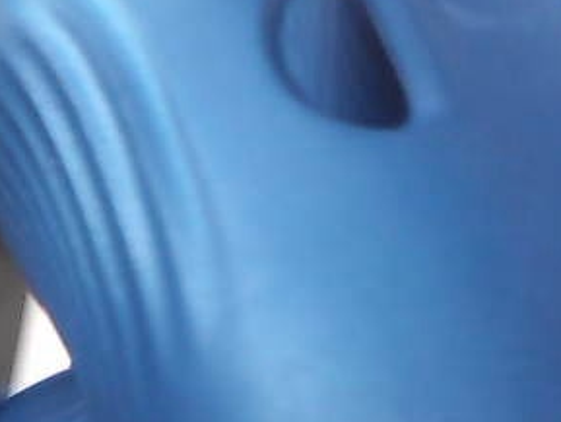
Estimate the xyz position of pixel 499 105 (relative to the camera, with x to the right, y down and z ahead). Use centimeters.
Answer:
(2.7, -1.3, 11.0)

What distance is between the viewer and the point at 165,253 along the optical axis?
0.328 feet

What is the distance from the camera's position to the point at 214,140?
0.330 feet

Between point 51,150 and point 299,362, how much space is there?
4.4 centimetres

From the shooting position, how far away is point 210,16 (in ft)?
0.353

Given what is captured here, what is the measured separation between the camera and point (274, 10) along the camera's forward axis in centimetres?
11.0

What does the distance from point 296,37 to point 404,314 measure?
0.132ft

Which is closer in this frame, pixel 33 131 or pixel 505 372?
pixel 505 372

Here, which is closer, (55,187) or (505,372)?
(505,372)

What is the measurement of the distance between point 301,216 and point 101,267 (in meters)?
0.027

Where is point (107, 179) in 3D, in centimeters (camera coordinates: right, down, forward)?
(-2.1, -0.4, 10.6)

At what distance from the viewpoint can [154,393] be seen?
0.100 metres

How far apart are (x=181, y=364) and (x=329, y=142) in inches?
1.17

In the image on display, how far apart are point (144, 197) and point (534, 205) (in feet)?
0.146

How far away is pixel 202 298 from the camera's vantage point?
9.6 cm

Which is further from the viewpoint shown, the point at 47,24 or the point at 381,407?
the point at 47,24

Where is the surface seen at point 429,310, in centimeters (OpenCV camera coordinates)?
(1.5, 1.0, 9.2)

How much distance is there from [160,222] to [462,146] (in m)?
0.036

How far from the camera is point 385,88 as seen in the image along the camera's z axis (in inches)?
4.56

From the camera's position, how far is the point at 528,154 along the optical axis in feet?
0.350

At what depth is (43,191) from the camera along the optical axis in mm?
114
